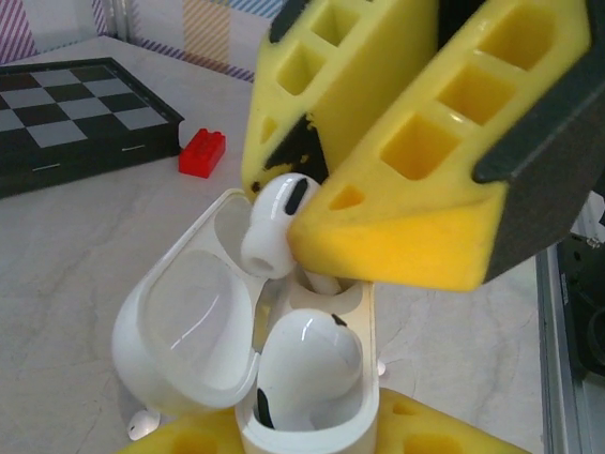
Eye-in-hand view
What would you say the width of the red block at x=203, y=152 is?
=> My estimate is 3.4 centimeters.
Q: distance between the charging case at x=184, y=356 and the seated earbud at x=311, y=359?
=> Approximately 1.7 centimeters.
Which is the more faraway one, the red block at x=203, y=152 or the charging case at x=184, y=356?
=> Probably the red block.
